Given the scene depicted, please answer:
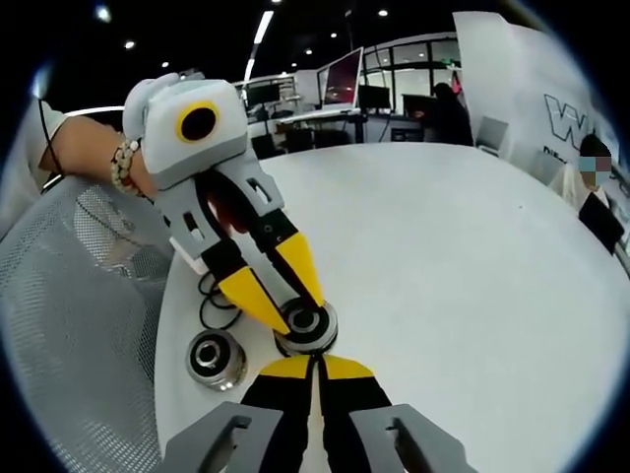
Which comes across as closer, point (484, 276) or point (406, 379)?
point (406, 379)

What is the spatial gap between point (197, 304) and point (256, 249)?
84 millimetres

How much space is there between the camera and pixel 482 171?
0.416 meters

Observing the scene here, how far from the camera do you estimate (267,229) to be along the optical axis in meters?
0.128

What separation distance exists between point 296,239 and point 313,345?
0.217 feet

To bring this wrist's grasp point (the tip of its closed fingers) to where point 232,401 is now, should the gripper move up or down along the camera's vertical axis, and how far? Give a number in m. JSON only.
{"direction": "down", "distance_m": 0.034}

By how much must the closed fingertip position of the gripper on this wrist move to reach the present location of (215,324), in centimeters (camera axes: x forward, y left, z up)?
(2.0, 8.6, 0.2)

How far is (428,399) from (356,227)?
187 millimetres

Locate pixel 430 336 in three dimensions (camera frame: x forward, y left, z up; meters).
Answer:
(0.125, -0.081, -0.062)

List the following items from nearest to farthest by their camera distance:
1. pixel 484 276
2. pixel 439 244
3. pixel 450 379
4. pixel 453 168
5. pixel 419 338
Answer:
1. pixel 450 379
2. pixel 419 338
3. pixel 484 276
4. pixel 439 244
5. pixel 453 168

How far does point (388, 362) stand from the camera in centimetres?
11.6

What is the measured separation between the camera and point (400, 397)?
3.77 inches

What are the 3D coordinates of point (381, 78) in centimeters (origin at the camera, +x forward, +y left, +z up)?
(285.4, -123.7, 331.9)

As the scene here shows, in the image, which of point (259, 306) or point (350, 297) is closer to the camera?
point (259, 306)

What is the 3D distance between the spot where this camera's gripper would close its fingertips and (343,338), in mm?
16

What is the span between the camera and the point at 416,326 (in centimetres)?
13.3

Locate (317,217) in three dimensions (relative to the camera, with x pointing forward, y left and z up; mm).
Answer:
(255, 0, 41)

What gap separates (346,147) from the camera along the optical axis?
0.566m

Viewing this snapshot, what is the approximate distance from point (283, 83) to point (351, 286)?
572.1 centimetres

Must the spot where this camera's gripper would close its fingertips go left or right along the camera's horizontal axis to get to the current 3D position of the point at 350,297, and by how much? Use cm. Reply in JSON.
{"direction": "right", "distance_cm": 2.2}

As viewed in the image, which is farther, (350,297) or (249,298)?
(350,297)

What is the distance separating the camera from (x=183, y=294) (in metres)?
0.172

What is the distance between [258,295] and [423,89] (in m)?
3.931

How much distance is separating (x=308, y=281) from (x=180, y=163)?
10.8 cm

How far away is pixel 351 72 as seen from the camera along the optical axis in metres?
0.491

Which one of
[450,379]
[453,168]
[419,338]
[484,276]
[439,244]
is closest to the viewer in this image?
[450,379]

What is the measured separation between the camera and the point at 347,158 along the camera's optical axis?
463 mm
